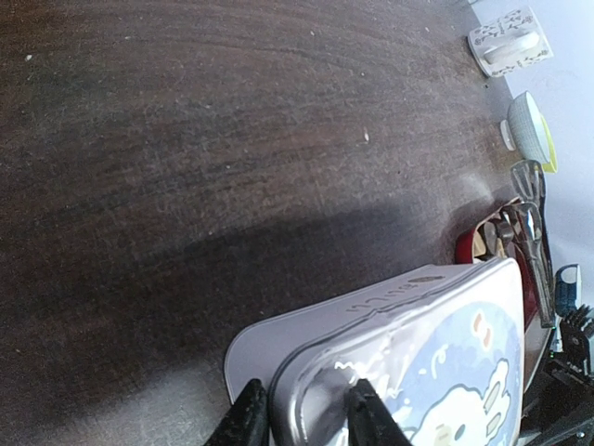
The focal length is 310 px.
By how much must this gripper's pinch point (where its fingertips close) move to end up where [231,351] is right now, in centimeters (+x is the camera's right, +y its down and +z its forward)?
(-3.3, -0.1, 3.5)

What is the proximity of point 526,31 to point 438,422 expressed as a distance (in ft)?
1.536

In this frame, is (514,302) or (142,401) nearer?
(142,401)

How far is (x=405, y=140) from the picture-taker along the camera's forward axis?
0.742 feet

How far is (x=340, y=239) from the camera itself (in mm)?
175

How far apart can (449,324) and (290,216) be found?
92mm

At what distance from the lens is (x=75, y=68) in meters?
0.100

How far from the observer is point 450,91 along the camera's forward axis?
29.7cm

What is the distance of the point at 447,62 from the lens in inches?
12.26

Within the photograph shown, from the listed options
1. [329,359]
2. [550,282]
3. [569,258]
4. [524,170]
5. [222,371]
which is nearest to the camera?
[329,359]

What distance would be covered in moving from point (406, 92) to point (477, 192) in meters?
0.136

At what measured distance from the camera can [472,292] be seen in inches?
5.20

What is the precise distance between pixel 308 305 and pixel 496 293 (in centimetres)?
10.2

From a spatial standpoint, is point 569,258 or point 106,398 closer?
point 106,398

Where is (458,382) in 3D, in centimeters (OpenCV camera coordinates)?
(7.0, 6.8, 11.9)

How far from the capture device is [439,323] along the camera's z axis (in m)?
0.116

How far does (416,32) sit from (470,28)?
259 millimetres

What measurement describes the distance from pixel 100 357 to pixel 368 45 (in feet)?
0.884

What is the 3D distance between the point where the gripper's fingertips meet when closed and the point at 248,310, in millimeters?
55

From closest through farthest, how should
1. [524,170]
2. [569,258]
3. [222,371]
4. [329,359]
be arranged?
1. [329,359]
2. [222,371]
3. [524,170]
4. [569,258]

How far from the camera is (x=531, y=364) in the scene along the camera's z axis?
1.296 ft

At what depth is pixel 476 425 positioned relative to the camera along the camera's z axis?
128 mm

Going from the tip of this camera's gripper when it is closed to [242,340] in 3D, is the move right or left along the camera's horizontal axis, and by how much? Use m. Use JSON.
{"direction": "left", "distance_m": 0.028}

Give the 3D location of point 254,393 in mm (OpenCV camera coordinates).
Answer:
(-14, 46, 81)

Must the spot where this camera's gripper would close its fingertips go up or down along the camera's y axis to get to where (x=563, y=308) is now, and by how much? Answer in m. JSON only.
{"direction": "down", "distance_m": 0.094}

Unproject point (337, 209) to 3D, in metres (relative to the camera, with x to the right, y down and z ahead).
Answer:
(0.018, -0.013, 0.176)

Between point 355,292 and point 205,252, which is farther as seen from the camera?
point 355,292
